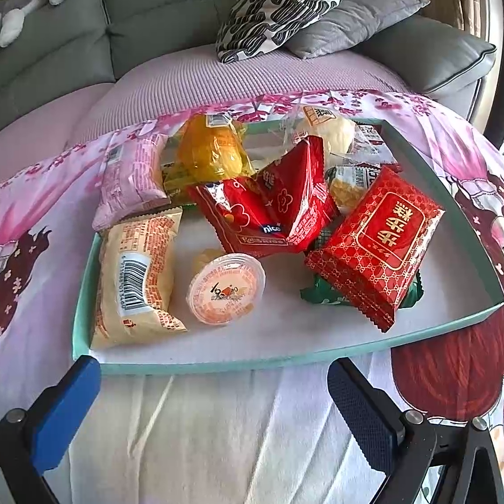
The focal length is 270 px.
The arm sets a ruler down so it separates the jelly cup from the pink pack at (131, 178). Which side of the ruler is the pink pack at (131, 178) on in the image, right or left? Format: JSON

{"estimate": "left"}

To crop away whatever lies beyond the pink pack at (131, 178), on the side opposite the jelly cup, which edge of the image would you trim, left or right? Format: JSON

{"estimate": "left"}

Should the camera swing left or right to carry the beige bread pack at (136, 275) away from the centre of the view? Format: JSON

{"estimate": "right"}

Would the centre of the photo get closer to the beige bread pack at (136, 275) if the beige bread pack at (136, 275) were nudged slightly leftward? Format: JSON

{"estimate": "no"}

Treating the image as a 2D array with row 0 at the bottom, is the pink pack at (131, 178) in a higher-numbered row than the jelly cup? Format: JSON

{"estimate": "yes"}

